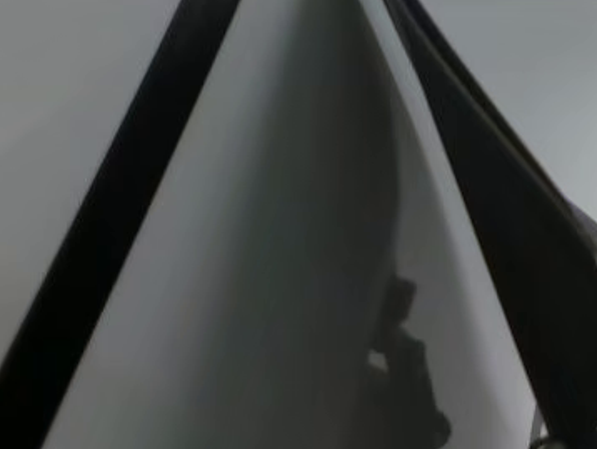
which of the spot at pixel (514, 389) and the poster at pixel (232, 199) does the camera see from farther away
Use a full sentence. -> Out of the spot at pixel (514, 389) and the poster at pixel (232, 199), the one further from the camera is the spot at pixel (514, 389).
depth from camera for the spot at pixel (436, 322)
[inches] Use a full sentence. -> From the viewpoint of this photo, the spot at pixel (436, 322) is 13.2 in away.
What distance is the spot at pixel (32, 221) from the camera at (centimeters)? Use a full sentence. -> From the viewpoint of this photo, the spot at pixel (32, 221) is 17.4 cm away.
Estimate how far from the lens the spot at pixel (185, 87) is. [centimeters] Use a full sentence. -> The distance from the camera to the spot at pixel (185, 87) is 20.8 cm.
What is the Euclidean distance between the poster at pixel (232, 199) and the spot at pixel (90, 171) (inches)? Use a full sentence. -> The distance of the poster at pixel (232, 199) from the spot at pixel (90, 171) is about 1.8 in.
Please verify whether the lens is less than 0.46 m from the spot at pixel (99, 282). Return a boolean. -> True
